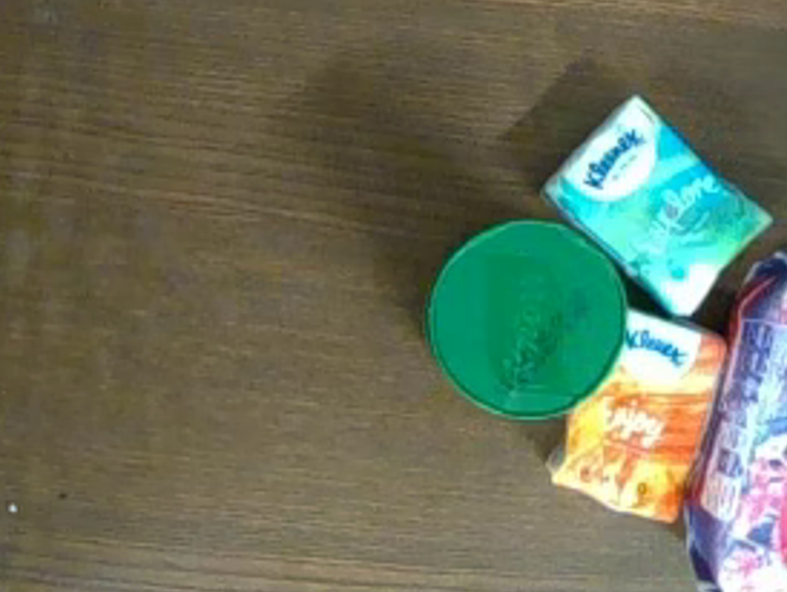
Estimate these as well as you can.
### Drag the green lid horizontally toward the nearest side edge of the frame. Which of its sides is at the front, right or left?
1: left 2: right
2: right

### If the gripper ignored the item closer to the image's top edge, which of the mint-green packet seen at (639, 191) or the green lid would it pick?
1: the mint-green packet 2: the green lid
2: the green lid

